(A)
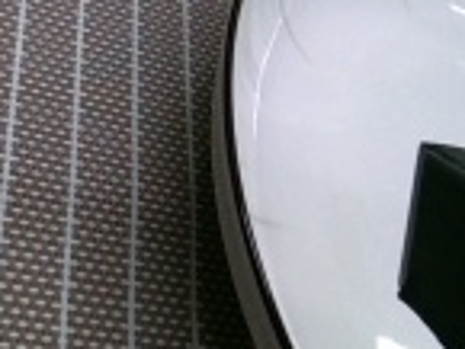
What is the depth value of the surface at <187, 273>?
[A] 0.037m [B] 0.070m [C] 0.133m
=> C
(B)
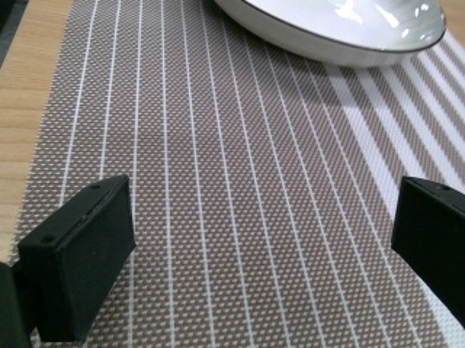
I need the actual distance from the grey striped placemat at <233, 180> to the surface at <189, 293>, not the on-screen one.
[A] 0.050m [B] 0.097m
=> A
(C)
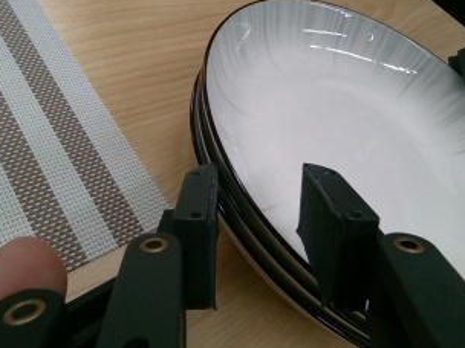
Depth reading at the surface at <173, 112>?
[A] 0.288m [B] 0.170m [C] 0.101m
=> B
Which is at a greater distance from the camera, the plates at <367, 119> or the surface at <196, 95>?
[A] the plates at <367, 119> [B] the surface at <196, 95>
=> A
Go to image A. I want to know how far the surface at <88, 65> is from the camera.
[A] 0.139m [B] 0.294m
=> A
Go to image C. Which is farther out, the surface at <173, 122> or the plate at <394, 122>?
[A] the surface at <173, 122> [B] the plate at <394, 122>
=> B
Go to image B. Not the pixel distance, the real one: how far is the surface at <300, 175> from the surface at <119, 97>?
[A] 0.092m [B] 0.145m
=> A
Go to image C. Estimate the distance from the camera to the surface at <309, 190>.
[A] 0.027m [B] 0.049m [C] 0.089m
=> C
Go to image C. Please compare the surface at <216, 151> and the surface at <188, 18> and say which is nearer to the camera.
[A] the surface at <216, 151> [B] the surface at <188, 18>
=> A
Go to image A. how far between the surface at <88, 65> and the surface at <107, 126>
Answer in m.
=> 0.014m
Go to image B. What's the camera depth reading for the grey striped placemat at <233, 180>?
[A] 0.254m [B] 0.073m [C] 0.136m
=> C
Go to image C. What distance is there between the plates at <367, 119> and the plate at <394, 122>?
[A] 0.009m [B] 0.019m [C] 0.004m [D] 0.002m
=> B
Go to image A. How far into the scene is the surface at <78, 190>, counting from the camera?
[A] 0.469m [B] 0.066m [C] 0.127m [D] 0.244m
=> C
